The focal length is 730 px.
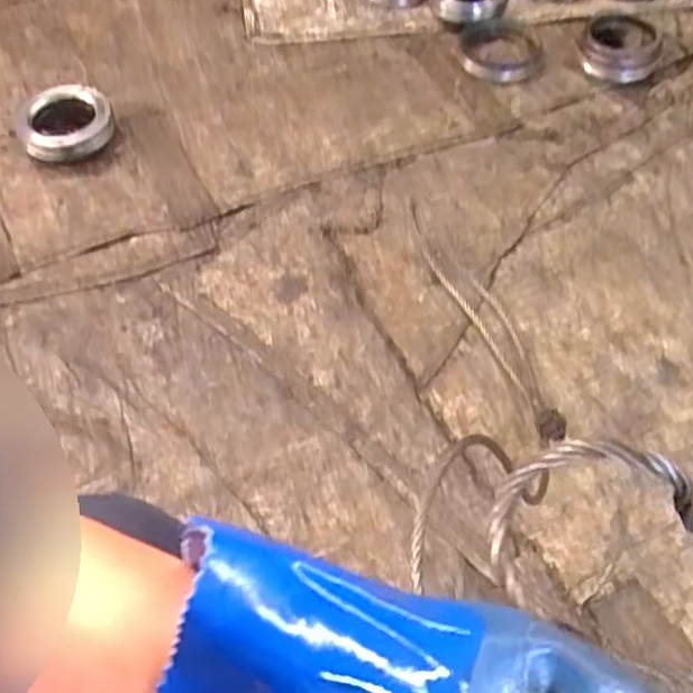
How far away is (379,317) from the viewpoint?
39.62 inches

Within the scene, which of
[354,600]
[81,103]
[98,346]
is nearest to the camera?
[354,600]

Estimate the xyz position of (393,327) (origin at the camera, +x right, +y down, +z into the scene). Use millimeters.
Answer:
(65, -26, 1002)

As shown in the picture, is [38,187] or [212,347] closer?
[212,347]

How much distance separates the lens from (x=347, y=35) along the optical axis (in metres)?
1.372

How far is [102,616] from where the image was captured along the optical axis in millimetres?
286

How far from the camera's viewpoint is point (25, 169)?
1.223 m

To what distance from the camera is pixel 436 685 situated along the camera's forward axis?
0.266m

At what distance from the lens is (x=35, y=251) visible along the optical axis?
1135mm

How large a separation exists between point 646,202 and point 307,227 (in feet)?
1.726

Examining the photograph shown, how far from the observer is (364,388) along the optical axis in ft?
3.156

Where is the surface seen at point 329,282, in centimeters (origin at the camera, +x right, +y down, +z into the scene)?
(-2.4, -9.2, 105.6)

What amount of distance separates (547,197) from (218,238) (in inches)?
20.29

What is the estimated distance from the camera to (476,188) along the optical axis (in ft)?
3.801

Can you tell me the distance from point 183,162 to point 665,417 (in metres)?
0.840

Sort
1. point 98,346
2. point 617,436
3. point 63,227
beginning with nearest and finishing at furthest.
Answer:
1. point 617,436
2. point 98,346
3. point 63,227

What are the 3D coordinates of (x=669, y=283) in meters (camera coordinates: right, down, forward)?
(0.465, -0.090, 1.053)

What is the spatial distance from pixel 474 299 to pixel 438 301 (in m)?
0.050

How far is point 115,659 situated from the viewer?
0.285m

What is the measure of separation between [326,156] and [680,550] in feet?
2.503

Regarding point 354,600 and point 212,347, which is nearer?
point 354,600

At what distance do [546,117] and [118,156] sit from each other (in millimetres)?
722
